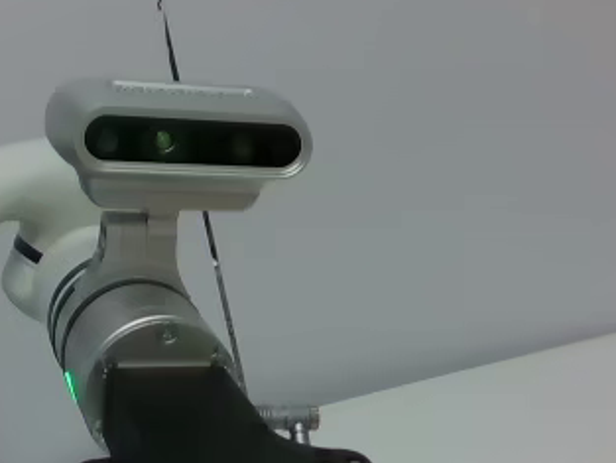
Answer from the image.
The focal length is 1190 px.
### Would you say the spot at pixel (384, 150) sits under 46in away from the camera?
Yes.

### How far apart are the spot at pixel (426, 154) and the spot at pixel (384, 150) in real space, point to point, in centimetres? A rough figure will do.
It's about 3cm.

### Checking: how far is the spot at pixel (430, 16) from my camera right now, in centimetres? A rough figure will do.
89cm.

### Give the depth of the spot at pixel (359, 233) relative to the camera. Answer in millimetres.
Estimated at 906mm.

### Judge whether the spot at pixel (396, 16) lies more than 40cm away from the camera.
Yes.

